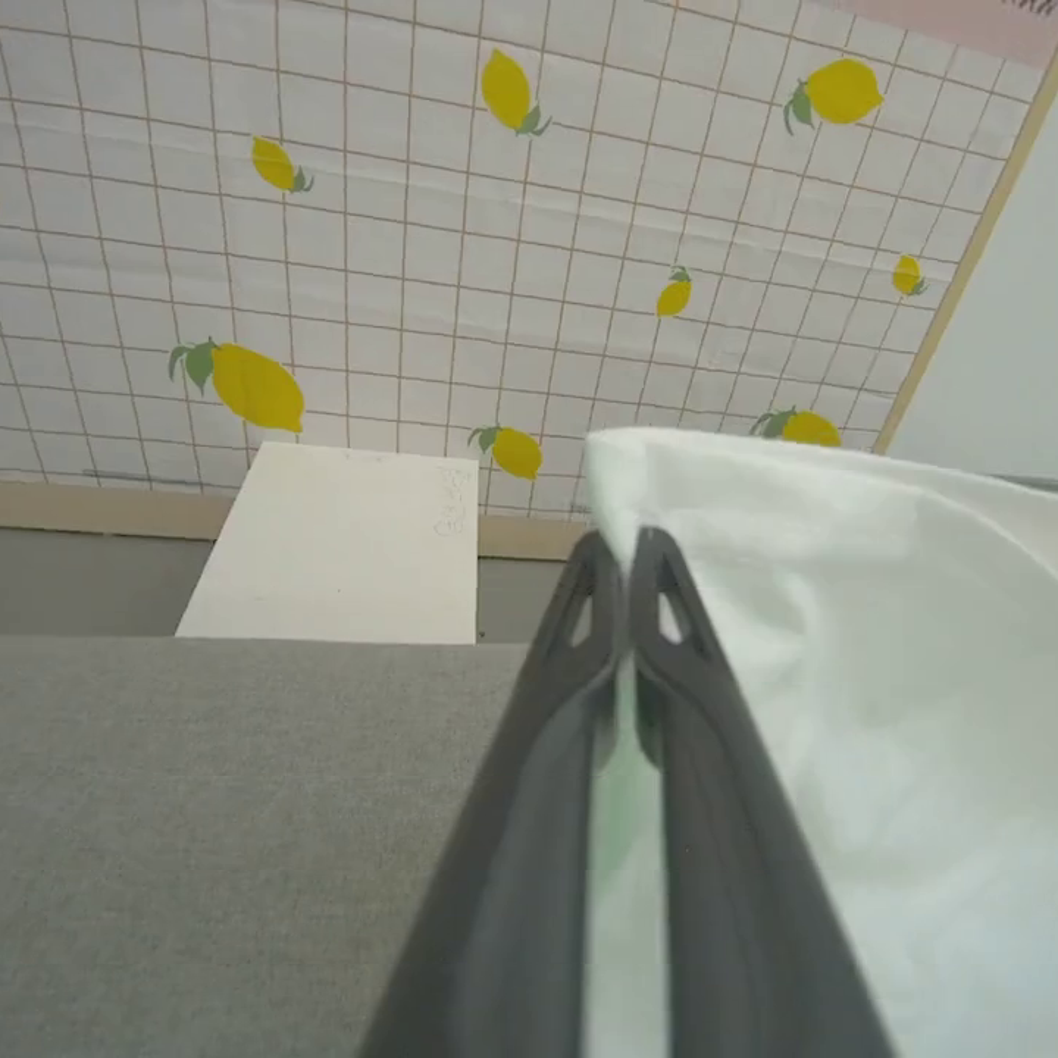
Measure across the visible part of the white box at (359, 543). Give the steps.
True span ≈ 22.6 cm
Edges: (218, 539), (476, 547)
Span in the image = sqrt((476 - 218)^2 + (547 - 539)^2) = 258 px
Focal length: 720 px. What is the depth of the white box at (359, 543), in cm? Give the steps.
Depth = focal length * true span / span in the image = 720 * 22.6 / 258 = 63.1 cm
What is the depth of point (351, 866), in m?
0.214
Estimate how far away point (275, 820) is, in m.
0.222
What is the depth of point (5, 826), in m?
0.205
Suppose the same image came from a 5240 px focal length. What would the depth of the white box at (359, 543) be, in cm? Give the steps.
Depth = focal length * true span / span in the image = 5240 * 22.6 / 258 = 459.0 cm
